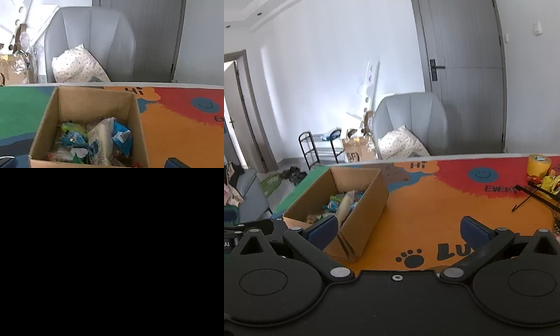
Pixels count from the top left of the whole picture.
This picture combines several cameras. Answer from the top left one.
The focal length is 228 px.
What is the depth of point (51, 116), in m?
0.389
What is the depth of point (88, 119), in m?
0.460
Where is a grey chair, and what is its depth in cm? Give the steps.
Location: (90, 44)
Opposite edges: (44, 44), (136, 44)
Span in the image = 136 − 44 = 92 px
Physical span ≈ 45.4 cm
Depth = focal length × physical span / span in the image = 228 × 45.4 / 92 = 112.5 cm
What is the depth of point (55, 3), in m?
1.837
